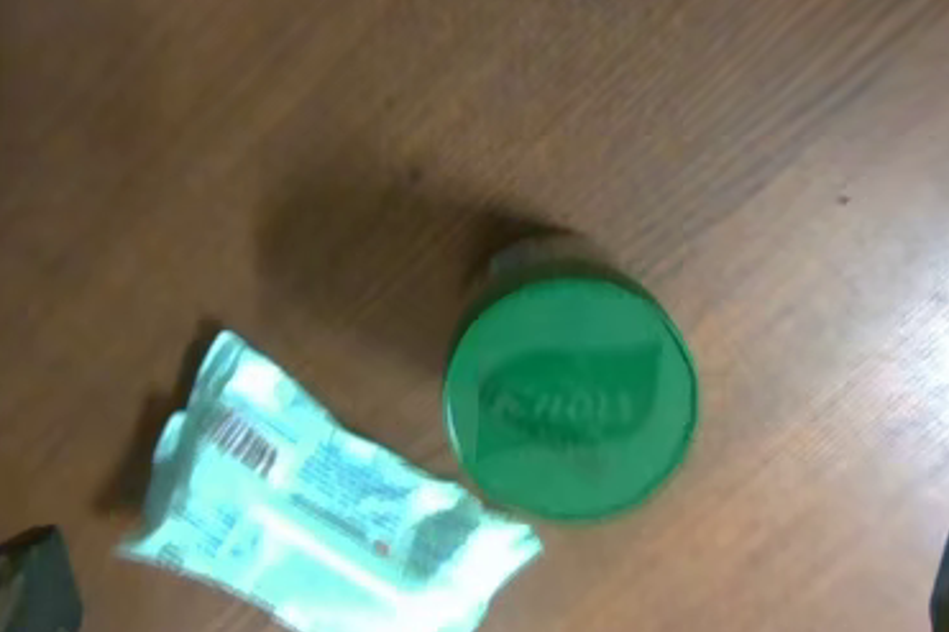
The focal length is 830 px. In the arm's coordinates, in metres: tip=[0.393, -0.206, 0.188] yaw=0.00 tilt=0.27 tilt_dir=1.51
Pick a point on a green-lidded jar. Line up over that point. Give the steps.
Green-lidded jar: at (574, 395)
Going straight down, the gripper lands at: (506, 336)
Gap right in the picture: about 0.017 m
Gap up in the picture: about -0.015 m
Picture right, in the arm's axes = (cos(yaw), sin(yaw)) = (cos(0.00), sin(0.00)) = (1.000, 0.000)
Picture up, in the arm's axes = (-sin(yaw), cos(yaw)) = (0.000, 1.000)
Move = gap right * picture right + gap up * picture up = 0.017 * (1.000, 0.000) + (-0.015) * (0.000, 1.000) = (0.017, -0.015) m
Goal = tip + move = (0.393, -0.206) + (0.017, -0.015) = (0.410, -0.221) m
Length of the move = sqrt(0.017^2 + (-0.015)^2) = 0.023 m
Lined up already (within 0.02 m)? 0.023 >= 0.02, so no
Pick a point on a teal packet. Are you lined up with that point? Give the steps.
Teal packet: at (295, 515)
Going straight down, the gripper lands at: (506, 336)
Gap right in the picture: about -0.069 m
Gap up in the picture: about -0.073 m
Picture right, in the arm's axes = (cos(yaw), sin(yaw)) = (cos(0.00), sin(0.00)) = (1.000, 0.000)
Picture up, in the arm's axes = (-sin(yaw), cos(yaw)) = (0.000, 1.000)
Move = gap right * picture right + gap up * picture up = -0.069 * (1.000, 0.000) + (-0.073) * (0.000, 1.000) = (-0.069, -0.073) m
Goal = tip + move = (0.393, -0.206) + (-0.069, -0.073) = (0.324, -0.279) m
Length of the move = sqrt((-0.069)^2 + (-0.073)^2) = 0.100 m
Lined up (within 0.02 m)? 0.100 >= 0.02, so no
